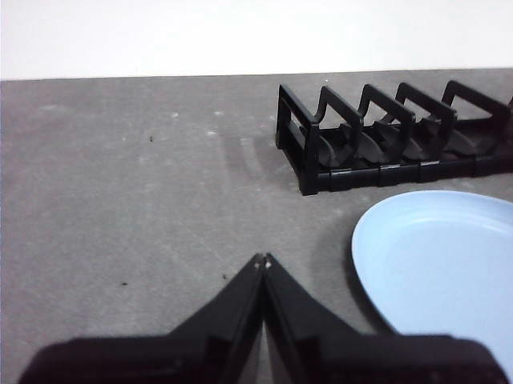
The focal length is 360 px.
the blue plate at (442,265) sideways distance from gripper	5.5 in right
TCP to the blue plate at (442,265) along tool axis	5.3 in
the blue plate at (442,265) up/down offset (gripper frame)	3.3 in down
